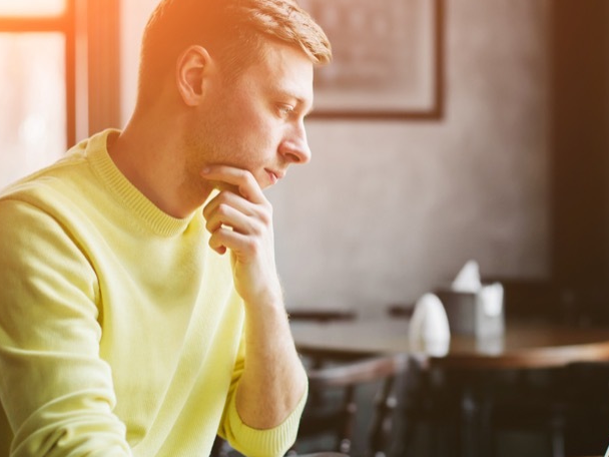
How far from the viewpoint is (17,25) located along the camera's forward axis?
4.34 meters

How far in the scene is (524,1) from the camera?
469 centimetres

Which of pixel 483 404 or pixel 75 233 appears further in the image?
pixel 483 404

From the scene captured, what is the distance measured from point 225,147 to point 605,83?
3698 mm

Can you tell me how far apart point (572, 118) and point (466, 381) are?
1455 millimetres

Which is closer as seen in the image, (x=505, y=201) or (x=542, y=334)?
(x=542, y=334)

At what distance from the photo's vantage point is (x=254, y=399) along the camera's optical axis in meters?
1.44

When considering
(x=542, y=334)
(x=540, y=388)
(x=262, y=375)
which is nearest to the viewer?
(x=262, y=375)

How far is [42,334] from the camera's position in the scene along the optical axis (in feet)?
3.62

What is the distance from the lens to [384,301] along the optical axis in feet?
15.4

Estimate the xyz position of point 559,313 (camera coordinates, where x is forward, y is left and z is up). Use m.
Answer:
(4.52, -1.14, -0.38)

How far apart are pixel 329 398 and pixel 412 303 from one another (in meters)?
0.69

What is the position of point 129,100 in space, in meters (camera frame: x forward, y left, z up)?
(4.55, 0.76, 0.56)

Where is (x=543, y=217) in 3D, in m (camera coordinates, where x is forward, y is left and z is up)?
(4.75, -1.12, 0.05)

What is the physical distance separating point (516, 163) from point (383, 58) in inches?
31.0

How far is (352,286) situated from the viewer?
4.70 metres

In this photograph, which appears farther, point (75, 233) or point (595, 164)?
point (595, 164)

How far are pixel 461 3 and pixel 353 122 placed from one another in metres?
0.74

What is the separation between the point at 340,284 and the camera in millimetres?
4694

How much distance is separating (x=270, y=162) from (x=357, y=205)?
11.0ft

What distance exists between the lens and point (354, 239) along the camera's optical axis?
4703 millimetres

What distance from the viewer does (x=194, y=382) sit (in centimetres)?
142

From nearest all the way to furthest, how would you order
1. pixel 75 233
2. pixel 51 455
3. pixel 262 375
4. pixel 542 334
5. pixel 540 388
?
pixel 51 455
pixel 75 233
pixel 262 375
pixel 542 334
pixel 540 388
